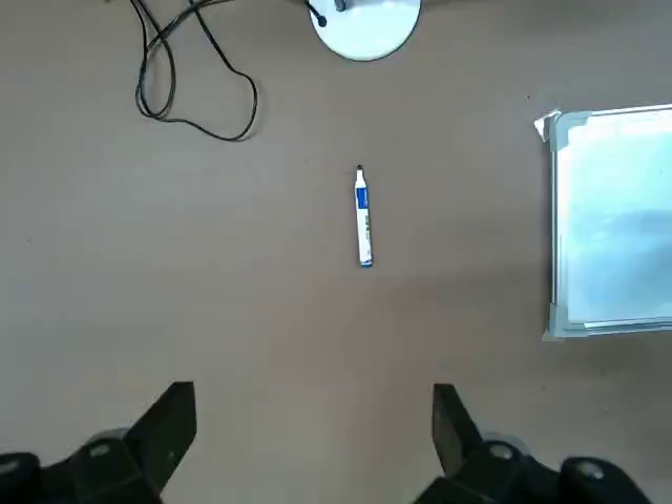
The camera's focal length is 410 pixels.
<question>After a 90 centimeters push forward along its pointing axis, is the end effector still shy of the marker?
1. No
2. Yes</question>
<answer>1. No</answer>
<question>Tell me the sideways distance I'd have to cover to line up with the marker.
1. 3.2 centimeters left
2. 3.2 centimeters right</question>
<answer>2. 3.2 centimeters right</answer>
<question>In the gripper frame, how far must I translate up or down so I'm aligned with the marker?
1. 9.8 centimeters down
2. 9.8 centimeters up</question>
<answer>2. 9.8 centimeters up</answer>
